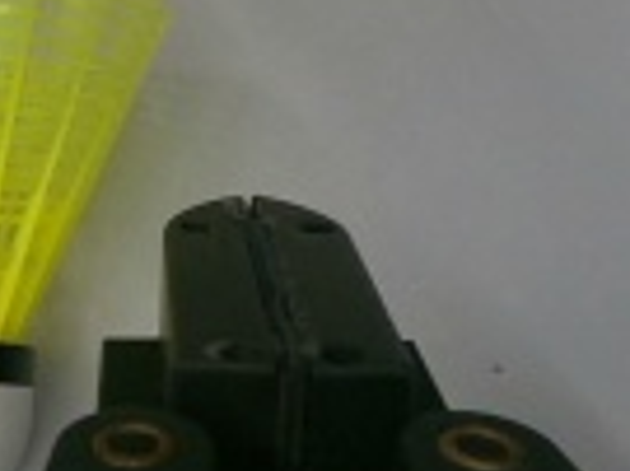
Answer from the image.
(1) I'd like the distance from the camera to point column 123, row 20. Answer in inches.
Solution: About 5.9 inches from the camera.
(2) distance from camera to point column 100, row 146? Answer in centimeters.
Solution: Approximately 15.5 centimeters.
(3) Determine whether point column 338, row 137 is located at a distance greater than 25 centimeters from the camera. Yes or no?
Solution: no
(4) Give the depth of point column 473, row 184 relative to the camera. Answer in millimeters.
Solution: Around 178 millimeters.
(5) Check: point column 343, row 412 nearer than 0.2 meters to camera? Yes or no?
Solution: yes
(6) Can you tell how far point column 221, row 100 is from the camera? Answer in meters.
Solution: 0.187 meters or so.
